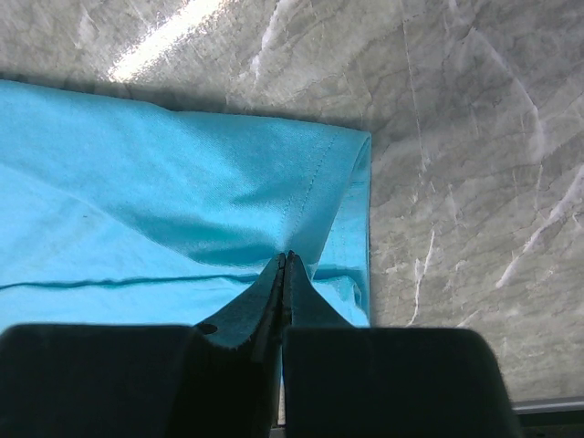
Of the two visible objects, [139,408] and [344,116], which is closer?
[139,408]

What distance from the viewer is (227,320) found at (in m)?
0.081

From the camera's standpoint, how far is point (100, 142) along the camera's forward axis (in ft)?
0.577

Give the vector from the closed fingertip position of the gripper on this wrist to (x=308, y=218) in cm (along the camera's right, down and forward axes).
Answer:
(1.0, -1.8, 2.7)

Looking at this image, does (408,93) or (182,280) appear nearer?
(408,93)

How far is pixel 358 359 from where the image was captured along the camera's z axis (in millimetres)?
32

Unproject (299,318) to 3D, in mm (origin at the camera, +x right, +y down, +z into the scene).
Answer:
(0, 23, 81)

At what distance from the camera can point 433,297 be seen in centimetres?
21.8

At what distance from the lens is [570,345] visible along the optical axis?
0.743 feet

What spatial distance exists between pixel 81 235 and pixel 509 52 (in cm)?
24.5

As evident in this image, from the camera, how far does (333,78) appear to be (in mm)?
146

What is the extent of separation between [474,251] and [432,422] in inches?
7.15

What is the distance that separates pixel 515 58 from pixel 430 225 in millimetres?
84

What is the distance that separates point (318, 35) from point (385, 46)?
2.6cm

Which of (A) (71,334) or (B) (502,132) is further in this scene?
(B) (502,132)

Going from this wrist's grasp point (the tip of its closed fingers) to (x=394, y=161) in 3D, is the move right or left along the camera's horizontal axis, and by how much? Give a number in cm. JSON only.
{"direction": "right", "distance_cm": 4.9}

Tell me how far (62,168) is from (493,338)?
0.278 meters

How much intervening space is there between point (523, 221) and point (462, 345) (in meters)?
0.170

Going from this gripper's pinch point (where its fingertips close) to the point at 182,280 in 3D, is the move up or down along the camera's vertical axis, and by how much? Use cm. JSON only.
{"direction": "down", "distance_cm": 2.3}

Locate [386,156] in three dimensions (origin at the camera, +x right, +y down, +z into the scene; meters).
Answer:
(0.040, -0.028, 0.164)

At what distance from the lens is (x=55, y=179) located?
194 mm

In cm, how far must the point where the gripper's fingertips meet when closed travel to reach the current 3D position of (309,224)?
3.3

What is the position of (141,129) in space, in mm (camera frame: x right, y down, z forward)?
(-73, -41, 166)

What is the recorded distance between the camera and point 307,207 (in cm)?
17.4

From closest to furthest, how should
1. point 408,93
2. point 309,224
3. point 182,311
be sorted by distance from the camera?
point 408,93, point 309,224, point 182,311

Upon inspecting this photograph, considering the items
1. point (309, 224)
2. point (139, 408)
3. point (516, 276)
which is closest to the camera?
point (139, 408)

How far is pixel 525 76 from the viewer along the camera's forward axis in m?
0.134
